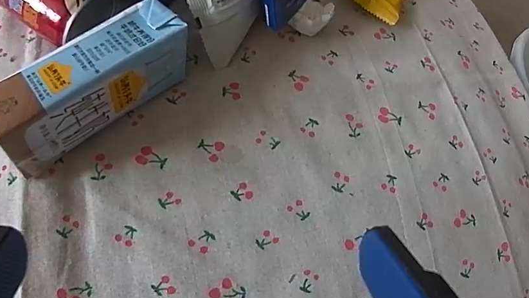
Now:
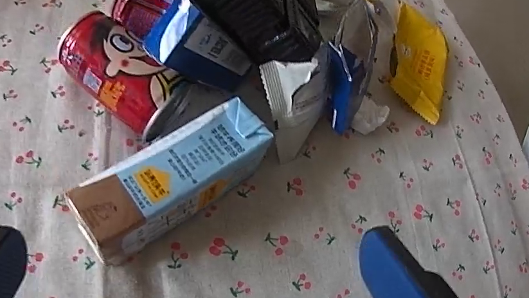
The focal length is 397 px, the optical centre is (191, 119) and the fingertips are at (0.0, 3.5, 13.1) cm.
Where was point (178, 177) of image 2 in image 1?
[81, 68]
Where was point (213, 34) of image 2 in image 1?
out of view
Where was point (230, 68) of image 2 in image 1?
out of view
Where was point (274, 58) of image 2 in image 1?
out of view
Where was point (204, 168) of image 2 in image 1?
[109, 58]
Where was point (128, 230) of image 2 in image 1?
[28, 123]
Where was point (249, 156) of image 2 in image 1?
[160, 45]
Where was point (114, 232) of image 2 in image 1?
[14, 125]
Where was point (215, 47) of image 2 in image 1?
out of view
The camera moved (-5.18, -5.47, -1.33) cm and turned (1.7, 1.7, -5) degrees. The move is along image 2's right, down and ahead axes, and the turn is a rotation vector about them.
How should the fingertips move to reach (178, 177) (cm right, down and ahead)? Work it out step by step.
Match in image 1: (81, 68)
Lens distortion: small
With the camera's turn undone = (81, 68) rotated by (-1.7, -1.7, 5) degrees = (73, 70)
Shift in y = 70 - 177 = -107 px
Pixels from centre = 70 - 119 = -49 px
Depth = (focal length * move down - pixels from centre * move ahead) / shift = (397 * (-5.47) - (-49) * (-1.33)) / (-107) = (-2171.59 - 65.17) / (-107) = -2236.76 / (-107) = 20.9 cm
Right of the camera = (x - centre x) * depth / focal length = (178 - 191) * 20.9 / 397 = -0.7 cm
Down from the camera = (y - centre y) * depth / focal length = (177 - 119) * 20.9 / 397 = 3.1 cm
Offset = (right, down, depth) - fingertips = (-0.7, 3.1, 20.9) - (0.0, 3.5, 13.1) = (-0.7, -0.4, 7.8) cm
Is that point where the fingertips would close? no
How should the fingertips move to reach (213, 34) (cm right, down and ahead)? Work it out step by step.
Match in image 1: out of view, so can't triangulate
Depth by eye: about 23.5 cm
Right of the camera = (x - centre x) * depth / focal length = (213 - 191) * 23.5 / 397 = 1.3 cm
Down from the camera = (y - centre y) * depth / focal length = (34 - 119) * 23.5 / 397 = -5.0 cm
Offset = (right, down, depth) - fingertips = (1.3, -5.0, 23.5) - (0.0, 3.5, 13.1) = (1.3, -8.5, 10.4) cm
Is that point where the fingertips would close? no
